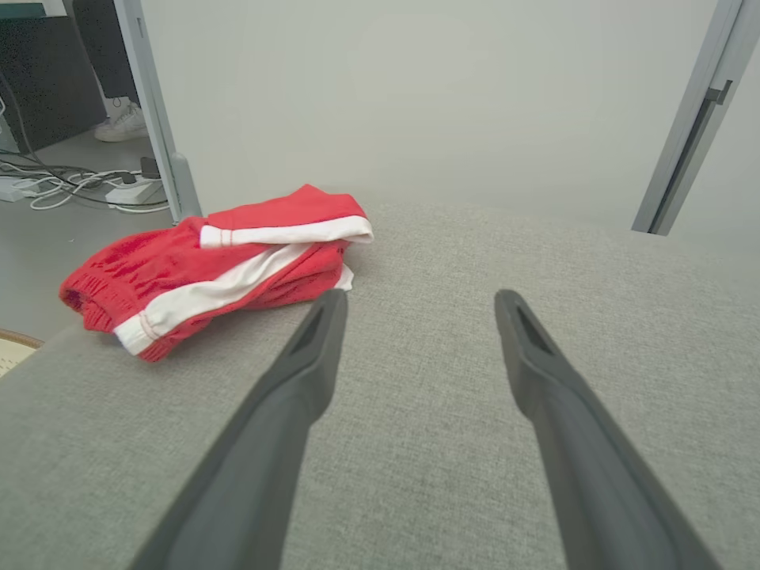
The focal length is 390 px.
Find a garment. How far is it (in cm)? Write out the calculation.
Location: (208, 270)
Edge pixels: (83, 320), (366, 215)
Size in pixels = √((366 − 83)² + (320 − 215)²) = 302 px
Real size ≈ 18.6 cm
Distance = focal length × real size ÷ size in pixels = 390 × 18.6 ÷ 302 = 24.0 cm
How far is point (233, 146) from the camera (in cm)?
81.3
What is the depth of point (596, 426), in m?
0.066
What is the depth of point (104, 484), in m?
0.172
